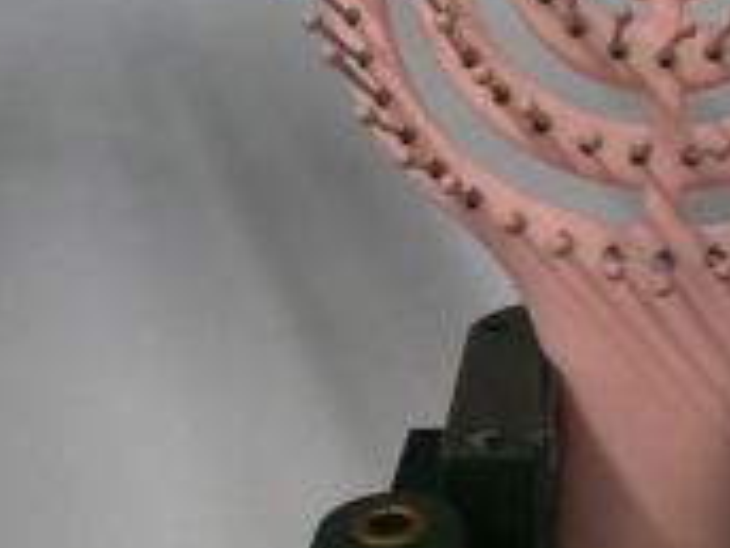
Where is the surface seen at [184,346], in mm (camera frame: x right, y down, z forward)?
(-43, 18, 242)

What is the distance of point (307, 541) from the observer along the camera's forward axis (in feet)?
0.654

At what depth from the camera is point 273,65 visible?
0.308 meters

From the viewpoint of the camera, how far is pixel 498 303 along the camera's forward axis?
22.7 centimetres

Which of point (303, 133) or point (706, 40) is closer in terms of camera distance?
point (706, 40)

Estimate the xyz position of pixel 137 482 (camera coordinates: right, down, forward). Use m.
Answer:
(-0.049, 0.047, 0.219)

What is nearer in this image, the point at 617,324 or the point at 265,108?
the point at 617,324

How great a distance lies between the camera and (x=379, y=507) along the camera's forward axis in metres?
0.073

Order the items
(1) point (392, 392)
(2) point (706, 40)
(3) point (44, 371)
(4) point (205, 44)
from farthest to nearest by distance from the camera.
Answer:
(4) point (205, 44) → (3) point (44, 371) → (1) point (392, 392) → (2) point (706, 40)

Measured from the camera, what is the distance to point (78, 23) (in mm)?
347

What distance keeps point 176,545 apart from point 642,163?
15.7cm

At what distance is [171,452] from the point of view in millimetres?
222

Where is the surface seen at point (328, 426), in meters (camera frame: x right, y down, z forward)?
(-0.007, 0.035, 0.216)

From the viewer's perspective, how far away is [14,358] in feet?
0.826

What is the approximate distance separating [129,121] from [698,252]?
0.249m

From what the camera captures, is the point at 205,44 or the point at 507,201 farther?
the point at 205,44

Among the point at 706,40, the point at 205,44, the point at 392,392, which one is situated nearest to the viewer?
the point at 706,40

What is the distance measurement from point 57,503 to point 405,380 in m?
0.081

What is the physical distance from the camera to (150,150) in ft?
0.964

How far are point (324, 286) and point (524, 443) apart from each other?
171mm

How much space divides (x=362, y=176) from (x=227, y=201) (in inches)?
1.51

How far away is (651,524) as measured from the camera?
0.269ft

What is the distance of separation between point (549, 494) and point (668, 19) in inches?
1.69
